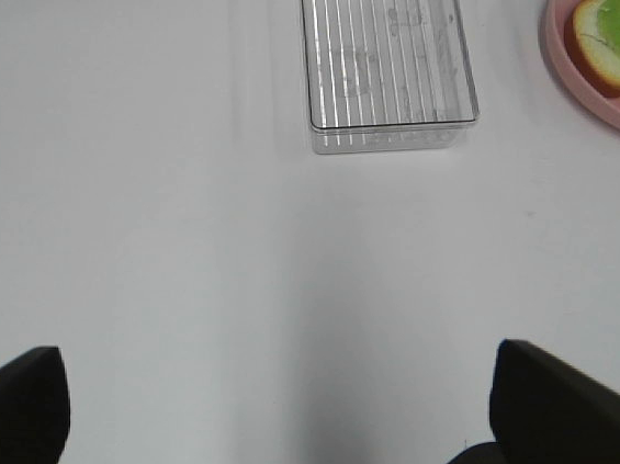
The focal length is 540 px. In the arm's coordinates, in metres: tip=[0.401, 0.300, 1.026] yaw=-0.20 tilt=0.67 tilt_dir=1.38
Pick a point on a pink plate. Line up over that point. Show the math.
Pink plate: at (612, 110)
Where the gripper would land: (272, 402)
Error right in the image ≈ 0.274 m
Error up in the image ≈ 0.230 m
Image right, in the arm's axes = (cos(yaw), sin(yaw)) = (cos(-0.20), sin(-0.20)) = (0.980, -0.199)
Image up, in the arm's axes = (-sin(yaw), cos(yaw)) = (0.199, 0.980)
Move = error right * image right + error up * image up = 0.274 * (0.980, -0.199) + 0.230 * (0.199, 0.980) = (0.314, 0.171) m
New position = tip + move = (0.401, 0.300) + (0.314, 0.171) = (0.715, 0.471) m
Distance to move = sqrt(0.314^2 + 0.171^2) = 0.358 m
Lined up before the move (within 0.02 m)? 0.358 >= 0.02, so no
